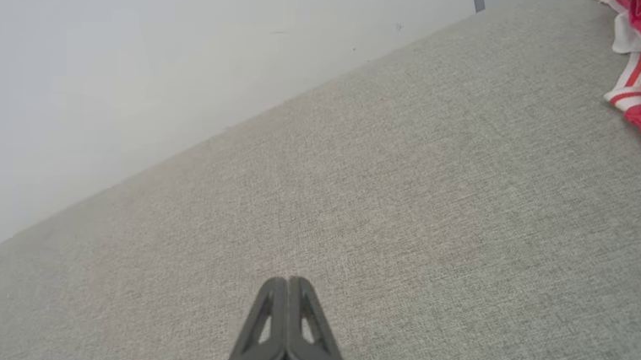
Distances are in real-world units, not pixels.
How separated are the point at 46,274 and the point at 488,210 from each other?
34.0 cm

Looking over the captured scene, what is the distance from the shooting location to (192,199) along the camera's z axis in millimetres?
318

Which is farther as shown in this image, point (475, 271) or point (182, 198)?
point (182, 198)

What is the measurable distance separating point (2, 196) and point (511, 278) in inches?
30.51

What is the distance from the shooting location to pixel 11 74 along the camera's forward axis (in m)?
0.556

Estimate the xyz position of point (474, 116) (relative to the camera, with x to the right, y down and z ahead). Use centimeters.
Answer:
(9.1, -3.7, 26.1)

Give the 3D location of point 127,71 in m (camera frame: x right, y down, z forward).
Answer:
(-0.271, -0.153, 0.580)

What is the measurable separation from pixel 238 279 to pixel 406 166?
0.115 meters

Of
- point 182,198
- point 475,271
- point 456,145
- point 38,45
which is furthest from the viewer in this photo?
point 38,45

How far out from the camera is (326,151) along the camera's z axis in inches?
11.59

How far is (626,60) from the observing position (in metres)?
0.253

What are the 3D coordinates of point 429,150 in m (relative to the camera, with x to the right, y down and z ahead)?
(0.063, -0.017, 0.250)

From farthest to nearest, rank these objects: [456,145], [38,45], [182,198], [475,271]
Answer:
[38,45] > [182,198] > [456,145] > [475,271]

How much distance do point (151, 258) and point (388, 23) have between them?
466 mm

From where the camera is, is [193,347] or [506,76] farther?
[506,76]

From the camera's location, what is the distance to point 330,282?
0.201 metres

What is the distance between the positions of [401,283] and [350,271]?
0.085 feet

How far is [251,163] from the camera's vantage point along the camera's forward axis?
32.6 centimetres

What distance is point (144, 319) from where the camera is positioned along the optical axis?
0.759ft

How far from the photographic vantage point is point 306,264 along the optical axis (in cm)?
21.6

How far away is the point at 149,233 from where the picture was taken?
30.3 centimetres

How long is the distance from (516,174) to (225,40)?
1.539 ft

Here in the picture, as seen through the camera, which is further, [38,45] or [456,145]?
[38,45]
